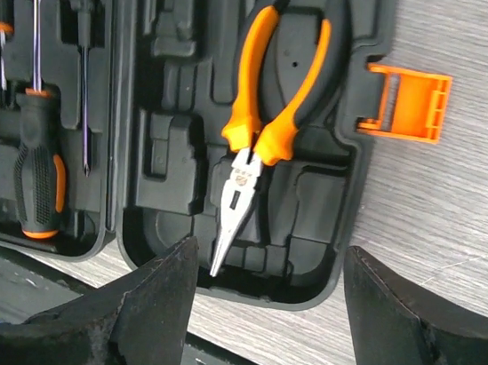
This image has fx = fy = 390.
- The gripper needs to line up with the tool case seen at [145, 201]; what side-to-side move does that take? Use cm. Roughly is fine. Say it as you would aloud.
- left by eight centimetres
- Is the pointing axis of your fingers within 5 centimetres of the orange latch? True or false?
- false
- What depth does the camera see the tool case at? Use cm. Roughly is fine. Say it as you would aloud.
- twenty-four centimetres
- Along the gripper's pointing direction, how far is the fingertip plane from the orange latch? Use cm. Roughly is fine. Say it as you would aloud.
- ten centimetres
- Along the approach vector, what's the offset from the TCP to the pliers seen at [262, 152]? Use cm. Roughly is fine. Say it as you would aloud.
- seven centimetres
